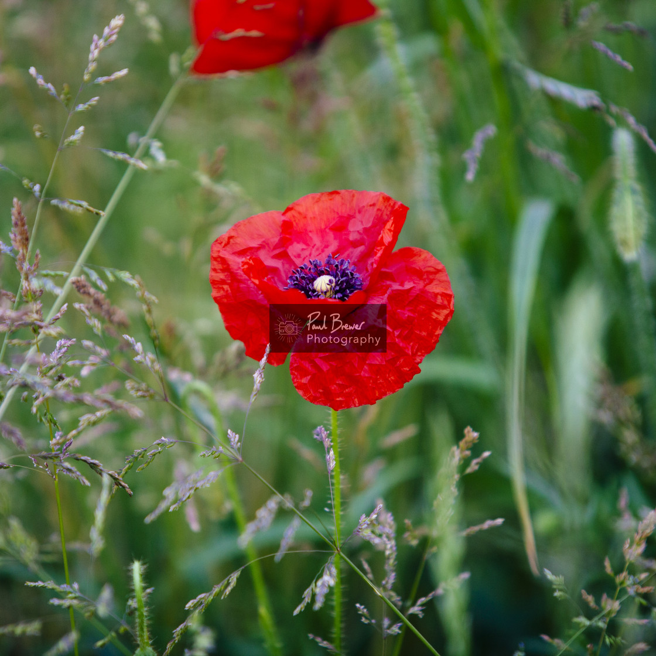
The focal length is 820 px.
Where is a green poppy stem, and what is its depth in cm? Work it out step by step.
Position in the image: (336, 533)
Endpoints: (336, 411), (338, 651)
Size in pixels = √((338 - 336)² + (651 - 411)²) = 240 px
Actual size ≈ 7.4 cm
Depth = focal length × actual size / size in pixels = 820 × 7.4 / 240 = 25.3 cm
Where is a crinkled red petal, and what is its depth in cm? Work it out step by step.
Position in the image: (405, 336)
Endpoints: (322, 404), (444, 269)
Size in pixels = √((444 - 322)² + (404 - 269)²) = 182 px
Actual size ≈ 5.5 cm
Depth = focal length × actual size / size in pixels = 820 × 5.5 / 182 = 24.8 cm
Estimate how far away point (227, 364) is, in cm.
32.3
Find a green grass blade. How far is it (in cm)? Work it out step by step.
Position in the image: (517, 349)
Endpoints: (530, 202), (533, 569)
Size in pixels = √((533 - 530)² + (569 - 202)²) = 367 px
Actual size ≈ 14.9 cm
Depth = focal length × actual size / size in pixels = 820 × 14.9 / 367 = 33.3 cm
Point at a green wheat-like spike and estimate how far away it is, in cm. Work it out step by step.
Position in the image: (627, 198)
Endpoints: (622, 127), (629, 260)
Size in pixels = √((629 - 622)² + (260 - 127)²) = 133 px
Actual size ≈ 4.8 cm
Depth = focal length × actual size / size in pixels = 820 × 4.8 / 133 = 29.6 cm
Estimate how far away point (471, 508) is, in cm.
42.2
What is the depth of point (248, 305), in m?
0.254
